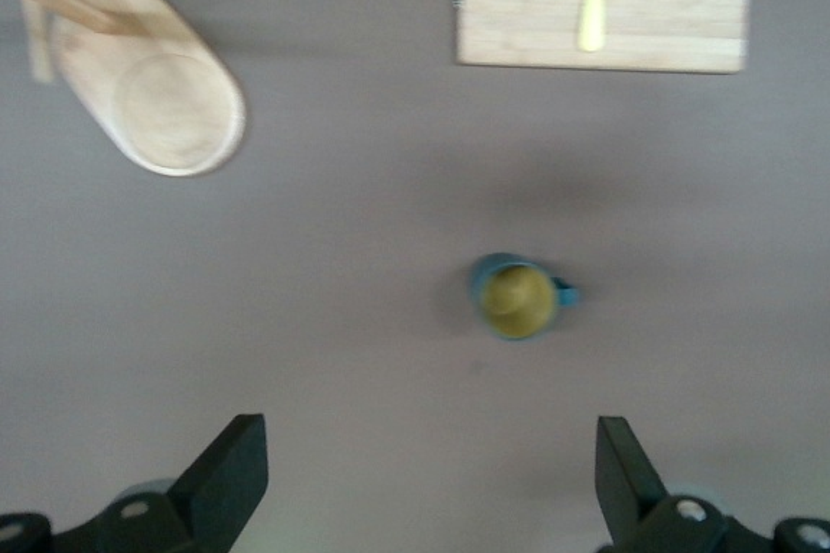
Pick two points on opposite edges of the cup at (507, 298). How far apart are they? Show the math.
Physical span ≈ 8.6 cm
Endpoints: (483, 321), (543, 268)
Span in the image = sqrt((543 - 483)^2 + (321 - 268)^2) = 80 px
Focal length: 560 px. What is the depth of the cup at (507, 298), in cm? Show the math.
Depth = focal length * physical span / span in the image = 560 * 8.6 / 80 = 60.2 cm
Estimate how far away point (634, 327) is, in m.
0.682
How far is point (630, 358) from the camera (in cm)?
68.5
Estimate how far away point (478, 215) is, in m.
0.649
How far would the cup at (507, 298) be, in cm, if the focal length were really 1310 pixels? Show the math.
Depth = focal length * physical span / span in the image = 1310 * 8.6 / 80 = 140.8 cm
